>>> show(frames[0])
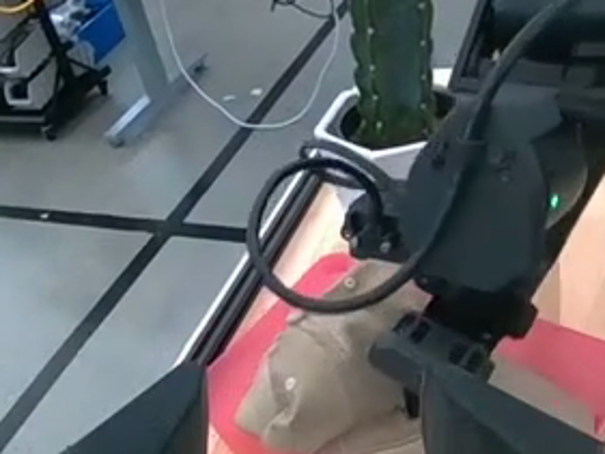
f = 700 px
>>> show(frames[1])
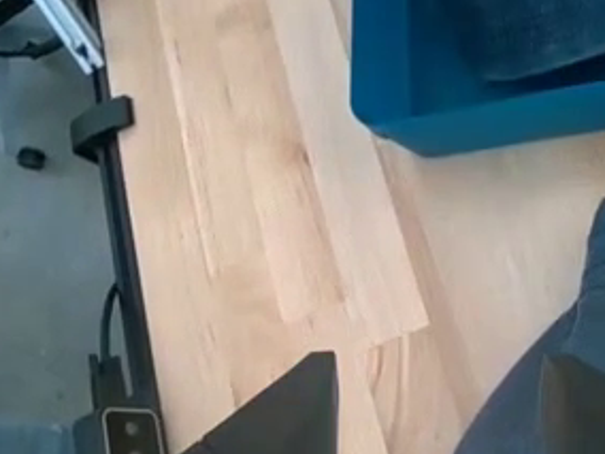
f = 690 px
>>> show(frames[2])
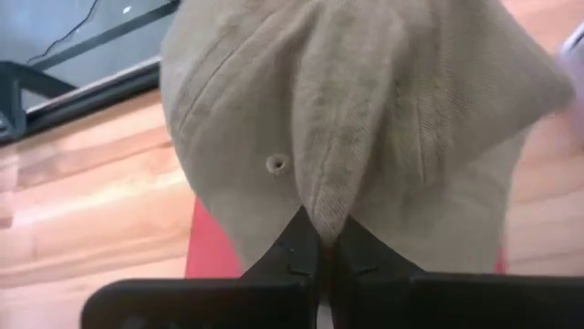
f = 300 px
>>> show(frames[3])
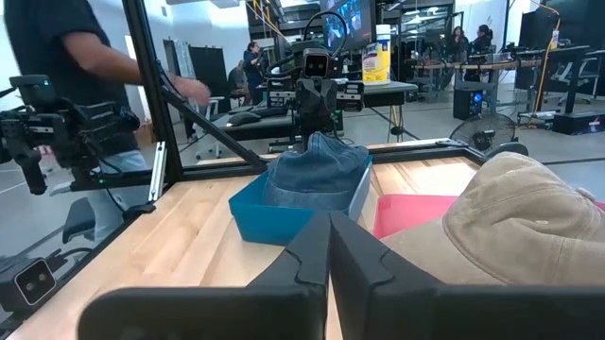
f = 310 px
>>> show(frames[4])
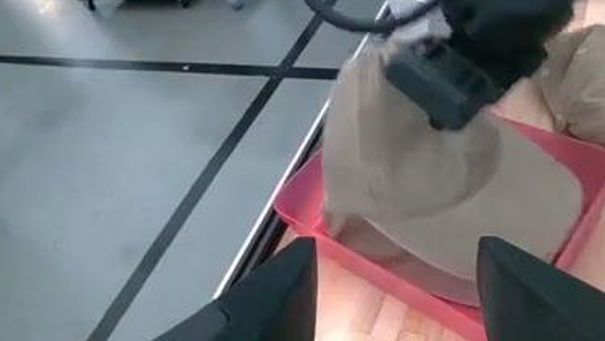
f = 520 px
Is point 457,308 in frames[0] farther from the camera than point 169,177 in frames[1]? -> Nope.
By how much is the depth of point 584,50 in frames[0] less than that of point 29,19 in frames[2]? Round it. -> 160 centimeters.
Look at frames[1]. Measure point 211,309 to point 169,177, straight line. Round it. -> Roughly 11 centimeters.
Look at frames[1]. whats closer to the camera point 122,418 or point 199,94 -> Point 122,418.
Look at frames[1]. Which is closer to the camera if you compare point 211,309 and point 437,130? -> Point 437,130.
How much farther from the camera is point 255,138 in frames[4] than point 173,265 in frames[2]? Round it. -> 195 centimeters.
